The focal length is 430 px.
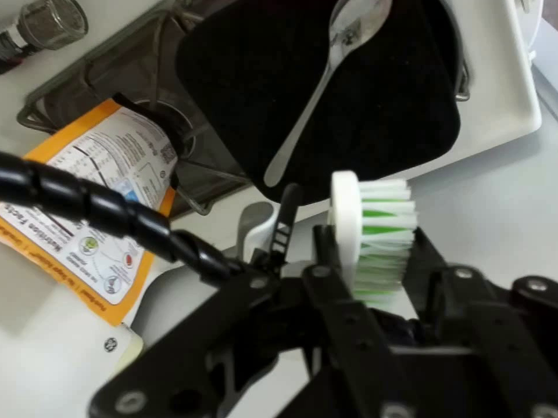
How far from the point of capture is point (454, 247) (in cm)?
44.6

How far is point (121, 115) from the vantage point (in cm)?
41.1

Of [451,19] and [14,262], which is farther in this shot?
[14,262]

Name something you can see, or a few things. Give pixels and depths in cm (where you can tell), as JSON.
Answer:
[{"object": "white brush", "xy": [345, 224], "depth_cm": 15.4}, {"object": "glass grinder", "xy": [24, 38]}]

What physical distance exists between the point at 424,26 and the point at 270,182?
0.532 ft

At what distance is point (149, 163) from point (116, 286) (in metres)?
0.12

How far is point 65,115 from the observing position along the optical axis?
1.593ft

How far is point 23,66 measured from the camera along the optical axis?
1.485 ft

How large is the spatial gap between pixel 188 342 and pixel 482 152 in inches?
19.04

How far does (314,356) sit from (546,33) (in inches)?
25.07

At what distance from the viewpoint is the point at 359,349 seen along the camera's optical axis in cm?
8.7

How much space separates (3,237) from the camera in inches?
11.95

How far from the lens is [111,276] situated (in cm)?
35.9

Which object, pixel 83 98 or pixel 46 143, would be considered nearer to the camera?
pixel 46 143

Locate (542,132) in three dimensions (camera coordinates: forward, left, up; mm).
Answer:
(475, -297, 86)

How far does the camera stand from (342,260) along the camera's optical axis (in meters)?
0.16

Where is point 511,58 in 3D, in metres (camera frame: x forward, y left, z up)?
(0.390, -0.215, 0.139)
